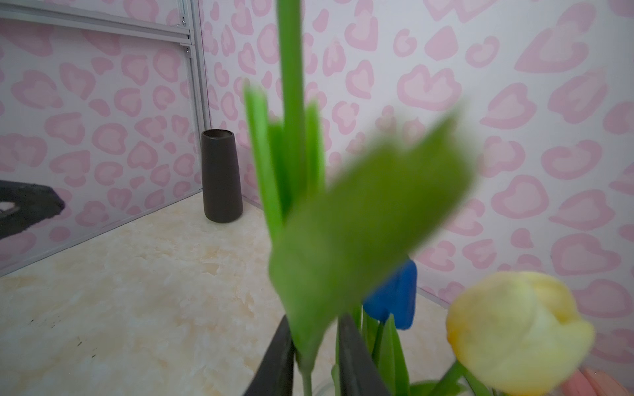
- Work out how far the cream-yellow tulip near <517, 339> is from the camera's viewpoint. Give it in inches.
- 2.8 inches.
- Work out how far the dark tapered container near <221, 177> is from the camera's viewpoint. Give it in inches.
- 20.9 inches.
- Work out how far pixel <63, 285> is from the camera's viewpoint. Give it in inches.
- 15.6 inches.
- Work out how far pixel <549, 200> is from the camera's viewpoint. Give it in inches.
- 13.7 inches.
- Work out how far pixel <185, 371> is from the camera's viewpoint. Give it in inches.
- 12.5 inches.
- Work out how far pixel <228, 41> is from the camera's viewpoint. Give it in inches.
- 21.9 inches.
